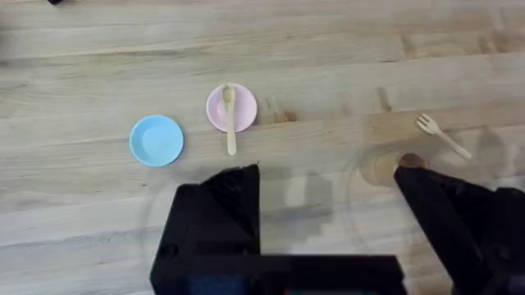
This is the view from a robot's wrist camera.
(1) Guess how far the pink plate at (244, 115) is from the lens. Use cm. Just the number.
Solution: 47.2
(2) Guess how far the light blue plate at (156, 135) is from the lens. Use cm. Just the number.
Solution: 45.5
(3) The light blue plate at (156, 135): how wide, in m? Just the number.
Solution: 0.077
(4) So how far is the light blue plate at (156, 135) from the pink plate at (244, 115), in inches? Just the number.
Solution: 5.5
